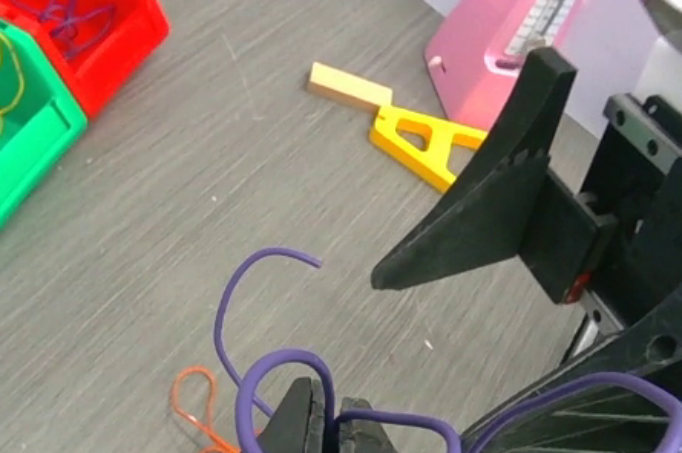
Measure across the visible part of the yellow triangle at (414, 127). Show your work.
Real size ≈ 7.3 cm
Opposite edges: (383, 106), (451, 153)
Size in the image = √((451 - 383)² + (153 - 106)²) = 83 px
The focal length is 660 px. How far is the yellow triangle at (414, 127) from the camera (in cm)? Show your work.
Distance = focal length × real size / size in the image = 660 × 7.3 / 83 = 58.0 cm
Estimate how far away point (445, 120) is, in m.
0.626
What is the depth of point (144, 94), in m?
0.519
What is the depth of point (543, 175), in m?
0.288
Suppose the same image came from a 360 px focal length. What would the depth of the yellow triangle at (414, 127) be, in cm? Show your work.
Distance = focal length × real size / size in the image = 360 × 7.3 / 83 = 31.7 cm
